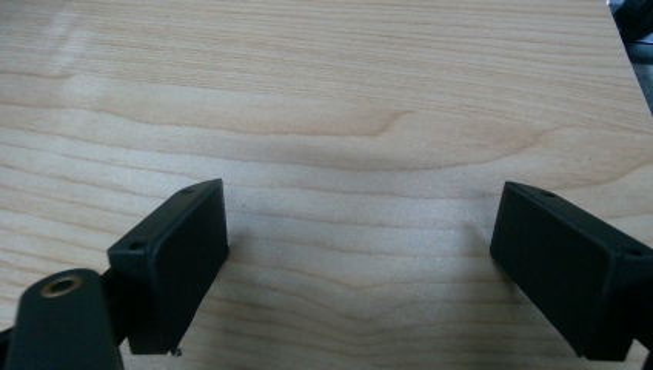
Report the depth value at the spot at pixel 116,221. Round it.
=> 12 cm
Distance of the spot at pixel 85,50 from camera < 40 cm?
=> yes
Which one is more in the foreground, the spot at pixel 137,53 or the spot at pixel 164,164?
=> the spot at pixel 164,164
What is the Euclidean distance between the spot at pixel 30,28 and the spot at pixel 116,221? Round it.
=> 13 cm
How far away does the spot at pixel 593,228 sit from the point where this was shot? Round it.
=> 7 cm
